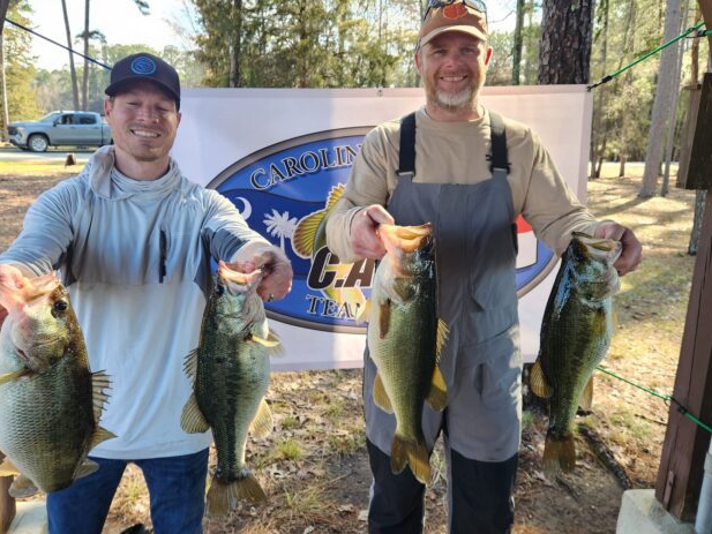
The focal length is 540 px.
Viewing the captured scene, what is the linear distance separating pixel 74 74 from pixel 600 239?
34.4m

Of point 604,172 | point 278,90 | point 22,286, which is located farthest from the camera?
point 604,172

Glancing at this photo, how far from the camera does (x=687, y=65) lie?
23045mm

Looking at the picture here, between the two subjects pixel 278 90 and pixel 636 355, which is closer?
pixel 278 90

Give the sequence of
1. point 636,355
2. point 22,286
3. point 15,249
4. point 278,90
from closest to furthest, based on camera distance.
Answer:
point 22,286
point 15,249
point 278,90
point 636,355

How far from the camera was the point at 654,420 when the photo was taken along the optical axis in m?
5.03

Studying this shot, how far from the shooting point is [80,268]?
216cm

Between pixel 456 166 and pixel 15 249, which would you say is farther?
pixel 456 166

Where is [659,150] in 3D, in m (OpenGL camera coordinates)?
(10.13, 3.90, -18.03)

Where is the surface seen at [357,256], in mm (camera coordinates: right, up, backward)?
(4, 43, -2160)

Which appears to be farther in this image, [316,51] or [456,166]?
[316,51]

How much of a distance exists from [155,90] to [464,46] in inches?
55.8

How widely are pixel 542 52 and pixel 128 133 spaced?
12.4ft

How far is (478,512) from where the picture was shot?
2551mm

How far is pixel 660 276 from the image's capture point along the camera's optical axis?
9499 millimetres

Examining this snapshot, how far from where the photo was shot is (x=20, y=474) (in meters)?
1.88

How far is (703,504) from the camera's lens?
9.78 feet

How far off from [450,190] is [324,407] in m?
3.32

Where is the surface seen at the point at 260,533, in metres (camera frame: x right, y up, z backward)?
(-0.64, -1.78, -3.61)

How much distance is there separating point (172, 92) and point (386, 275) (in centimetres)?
124

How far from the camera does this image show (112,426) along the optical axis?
224cm

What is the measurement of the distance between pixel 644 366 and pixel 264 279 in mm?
5616

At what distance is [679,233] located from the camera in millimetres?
13423
